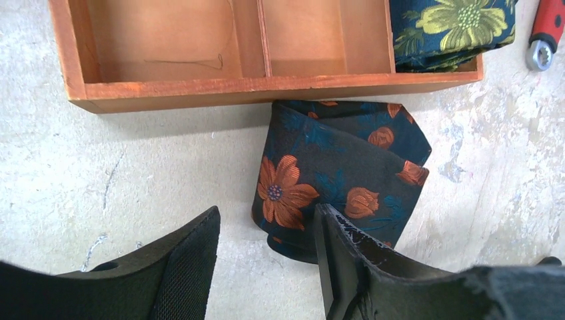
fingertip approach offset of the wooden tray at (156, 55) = 7.9 cm.
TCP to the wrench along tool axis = 23.7 cm.
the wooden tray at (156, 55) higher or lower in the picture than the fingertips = Higher.
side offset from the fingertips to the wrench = Right: 28.8 cm.
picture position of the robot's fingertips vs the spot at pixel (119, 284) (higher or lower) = Higher.
